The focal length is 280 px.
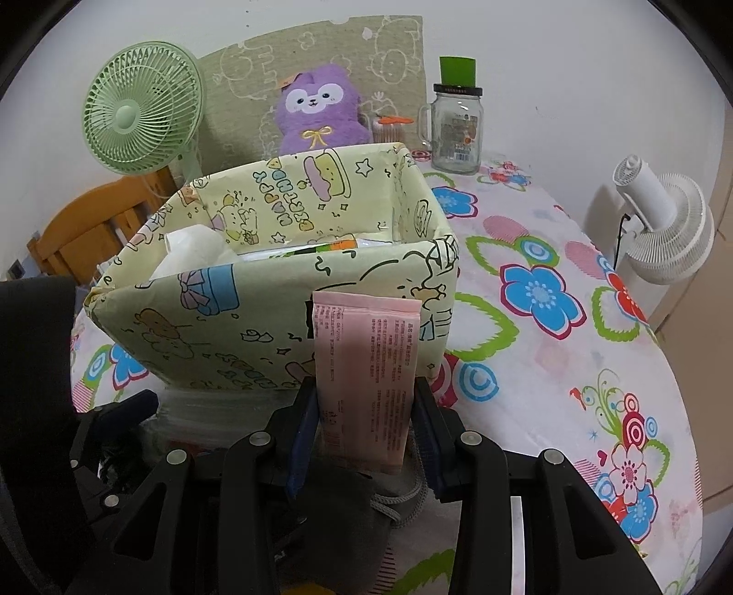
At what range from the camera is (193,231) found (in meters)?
0.174

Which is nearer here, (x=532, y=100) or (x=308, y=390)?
(x=308, y=390)

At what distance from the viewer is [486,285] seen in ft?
0.693

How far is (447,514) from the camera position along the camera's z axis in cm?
11.1

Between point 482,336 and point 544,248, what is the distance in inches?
5.70

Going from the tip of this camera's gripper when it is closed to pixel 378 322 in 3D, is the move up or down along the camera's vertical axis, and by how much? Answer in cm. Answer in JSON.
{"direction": "up", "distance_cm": 3.3}

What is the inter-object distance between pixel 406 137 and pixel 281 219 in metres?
0.293

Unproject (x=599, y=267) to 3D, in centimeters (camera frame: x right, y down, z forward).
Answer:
(24.8, -4.9, 21.7)

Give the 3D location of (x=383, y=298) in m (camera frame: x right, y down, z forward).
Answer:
(0.007, -0.005, 0.098)

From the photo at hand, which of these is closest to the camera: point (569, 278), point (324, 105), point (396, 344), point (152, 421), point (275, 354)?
point (396, 344)

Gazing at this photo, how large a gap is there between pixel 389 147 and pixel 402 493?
232 mm

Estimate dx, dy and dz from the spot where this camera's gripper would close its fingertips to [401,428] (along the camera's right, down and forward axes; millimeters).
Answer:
(14, 12, -19)

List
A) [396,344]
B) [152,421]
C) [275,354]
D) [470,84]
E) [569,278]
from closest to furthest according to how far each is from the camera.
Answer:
[396,344] → [275,354] → [152,421] → [569,278] → [470,84]

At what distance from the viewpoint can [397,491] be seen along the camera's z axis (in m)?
0.122

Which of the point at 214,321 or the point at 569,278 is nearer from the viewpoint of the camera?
the point at 214,321

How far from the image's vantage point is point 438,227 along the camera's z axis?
0.100m

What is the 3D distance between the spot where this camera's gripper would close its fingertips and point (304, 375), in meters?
0.037

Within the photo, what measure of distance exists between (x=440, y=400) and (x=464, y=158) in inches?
13.88

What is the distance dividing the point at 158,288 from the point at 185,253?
8.1 centimetres

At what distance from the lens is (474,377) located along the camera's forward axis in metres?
0.161

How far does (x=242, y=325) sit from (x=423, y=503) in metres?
0.122

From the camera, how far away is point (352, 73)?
0.359m

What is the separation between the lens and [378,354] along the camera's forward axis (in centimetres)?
10.1

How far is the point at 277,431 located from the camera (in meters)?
0.081

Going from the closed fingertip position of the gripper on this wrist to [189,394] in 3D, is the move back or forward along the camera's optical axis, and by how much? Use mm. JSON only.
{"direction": "forward", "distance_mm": 41}

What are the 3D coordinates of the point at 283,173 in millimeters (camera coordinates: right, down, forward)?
(-65, -114, 202)

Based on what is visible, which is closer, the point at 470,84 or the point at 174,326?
the point at 174,326
